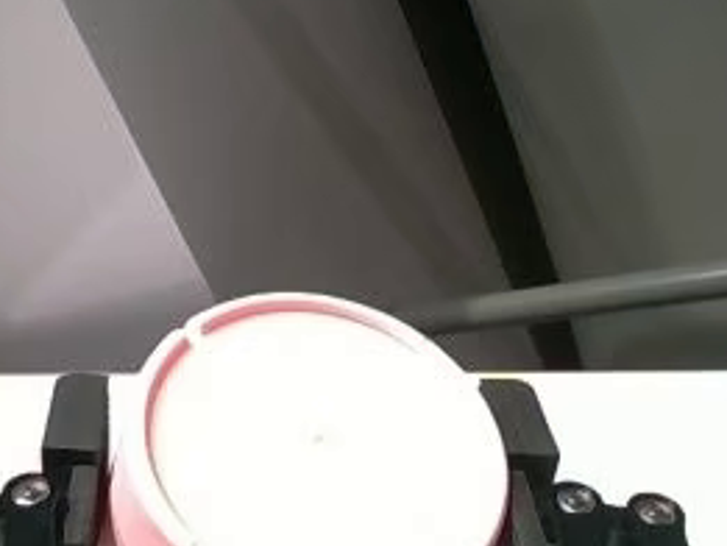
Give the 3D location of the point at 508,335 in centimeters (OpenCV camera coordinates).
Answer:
(12.1, 5.4, 96.7)

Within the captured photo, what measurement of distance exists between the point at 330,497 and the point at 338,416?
14 mm

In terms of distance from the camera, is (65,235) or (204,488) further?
(65,235)

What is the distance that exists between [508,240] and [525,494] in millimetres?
880

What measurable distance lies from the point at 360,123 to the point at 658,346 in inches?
13.10

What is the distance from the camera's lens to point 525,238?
3.379ft

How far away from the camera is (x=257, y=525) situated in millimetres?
142

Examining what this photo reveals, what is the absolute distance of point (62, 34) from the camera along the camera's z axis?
0.594 metres

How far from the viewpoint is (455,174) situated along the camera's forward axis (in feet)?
3.221

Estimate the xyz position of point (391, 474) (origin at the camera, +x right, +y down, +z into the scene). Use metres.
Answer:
(0.003, 0.028, 0.152)

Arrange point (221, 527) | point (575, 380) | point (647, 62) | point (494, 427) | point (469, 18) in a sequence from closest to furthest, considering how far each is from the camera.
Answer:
point (221, 527)
point (494, 427)
point (575, 380)
point (647, 62)
point (469, 18)

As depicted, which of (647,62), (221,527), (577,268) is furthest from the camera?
(577,268)

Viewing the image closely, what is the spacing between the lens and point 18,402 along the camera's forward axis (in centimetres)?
66.1

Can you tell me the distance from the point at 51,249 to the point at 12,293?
6.8 cm

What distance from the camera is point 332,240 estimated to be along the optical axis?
30.95 inches

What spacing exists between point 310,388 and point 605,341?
0.869 meters

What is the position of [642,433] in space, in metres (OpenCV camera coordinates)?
(0.102, 0.060, 0.423)

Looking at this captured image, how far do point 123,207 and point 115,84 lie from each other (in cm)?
7.7

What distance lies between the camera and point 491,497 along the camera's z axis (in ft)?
0.499

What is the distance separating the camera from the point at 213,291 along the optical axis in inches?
25.94

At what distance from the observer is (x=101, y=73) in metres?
0.601

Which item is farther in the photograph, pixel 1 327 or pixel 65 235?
pixel 1 327

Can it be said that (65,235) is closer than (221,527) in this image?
No
